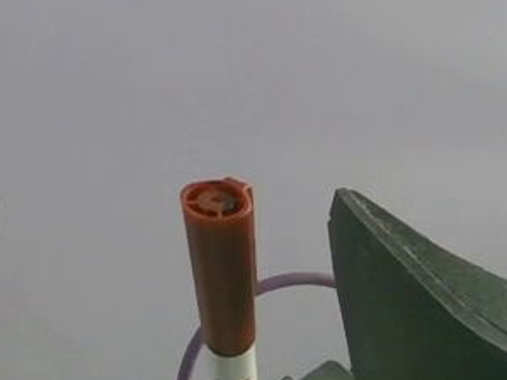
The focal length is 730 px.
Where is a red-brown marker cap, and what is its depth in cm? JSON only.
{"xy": [216, 200], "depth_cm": 12.8}
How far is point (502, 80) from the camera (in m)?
0.794
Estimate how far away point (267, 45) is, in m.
0.816
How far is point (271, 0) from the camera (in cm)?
81.8
